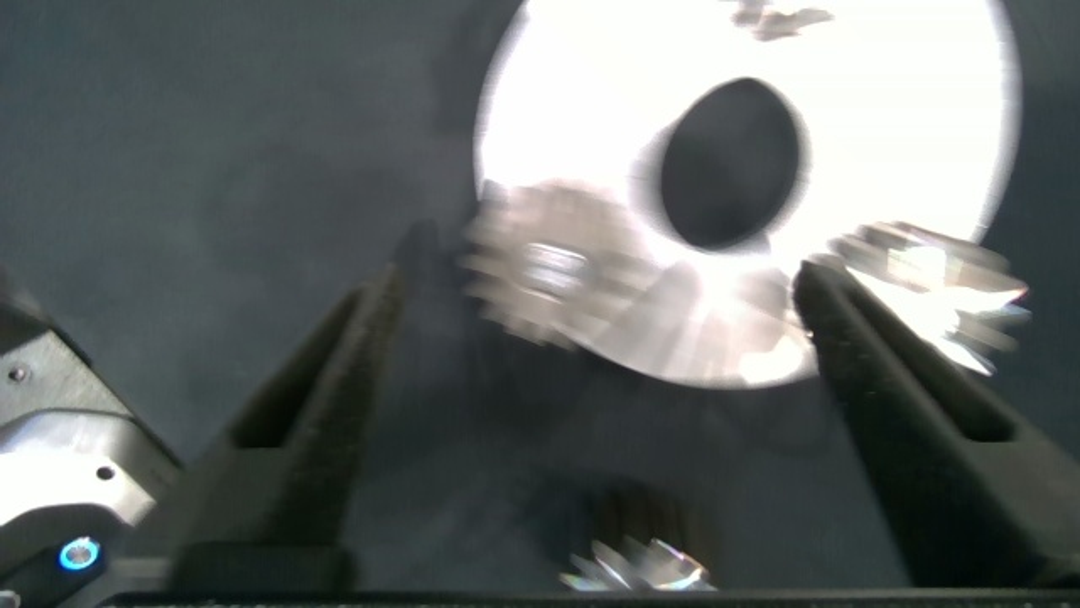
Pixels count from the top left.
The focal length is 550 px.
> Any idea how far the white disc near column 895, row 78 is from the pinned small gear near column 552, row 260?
About 10.1 centimetres, straight-line.
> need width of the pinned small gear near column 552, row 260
About 4.8 centimetres across.
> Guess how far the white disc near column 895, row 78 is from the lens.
Looks like 13.9 centimetres.
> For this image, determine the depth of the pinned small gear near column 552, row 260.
It's 16.2 centimetres away.
